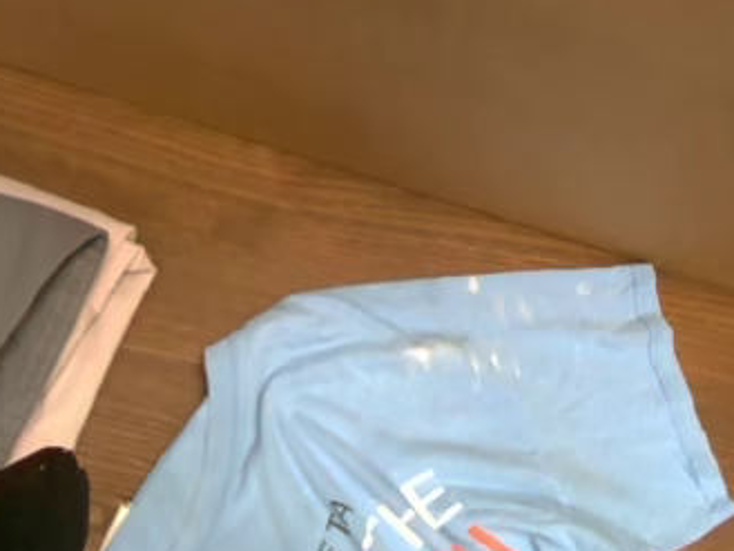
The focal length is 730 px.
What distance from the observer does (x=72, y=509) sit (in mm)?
99

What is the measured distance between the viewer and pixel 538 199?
0.500 metres

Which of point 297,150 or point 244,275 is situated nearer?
point 244,275

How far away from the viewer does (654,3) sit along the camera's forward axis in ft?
1.038

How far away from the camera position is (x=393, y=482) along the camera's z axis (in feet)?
1.463

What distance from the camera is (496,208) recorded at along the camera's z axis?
0.524m

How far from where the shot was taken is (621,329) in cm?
51.8

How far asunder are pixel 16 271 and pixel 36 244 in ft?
0.056

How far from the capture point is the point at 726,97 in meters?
0.359

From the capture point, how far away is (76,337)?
1.377 ft

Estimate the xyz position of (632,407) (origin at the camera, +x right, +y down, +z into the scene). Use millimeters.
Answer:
(186, 92, 495)

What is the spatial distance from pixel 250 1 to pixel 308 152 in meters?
0.147

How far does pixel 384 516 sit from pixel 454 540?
45mm

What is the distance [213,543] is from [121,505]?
0.053 metres

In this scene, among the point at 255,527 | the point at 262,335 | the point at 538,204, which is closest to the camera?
the point at 255,527

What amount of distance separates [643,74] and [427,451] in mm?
257

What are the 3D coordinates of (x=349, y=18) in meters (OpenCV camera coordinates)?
(-0.009, -0.136, 0.379)

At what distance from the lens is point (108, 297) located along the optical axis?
433 mm

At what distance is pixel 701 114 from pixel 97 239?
0.334 m

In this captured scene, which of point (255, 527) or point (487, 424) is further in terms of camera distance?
point (487, 424)

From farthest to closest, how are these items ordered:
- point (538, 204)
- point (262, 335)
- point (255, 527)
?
point (538, 204) → point (262, 335) → point (255, 527)

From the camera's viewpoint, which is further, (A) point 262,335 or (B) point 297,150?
(B) point 297,150

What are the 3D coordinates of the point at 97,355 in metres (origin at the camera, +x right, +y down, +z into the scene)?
(-0.152, 0.045, 0.431)
